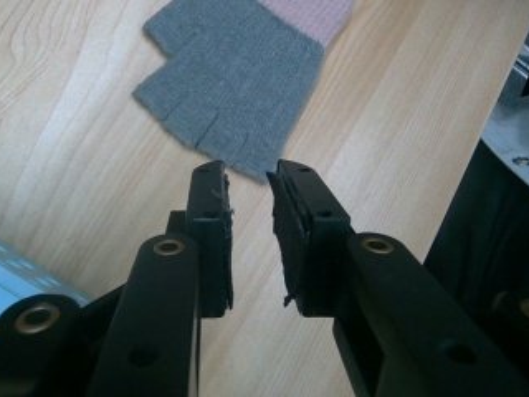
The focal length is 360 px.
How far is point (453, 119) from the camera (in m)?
0.247
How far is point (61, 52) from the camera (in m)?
0.211
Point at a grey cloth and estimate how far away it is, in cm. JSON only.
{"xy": [225, 95], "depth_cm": 21.8}
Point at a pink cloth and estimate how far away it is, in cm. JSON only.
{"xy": [318, 17], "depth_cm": 24.4}
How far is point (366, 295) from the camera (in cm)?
6.5
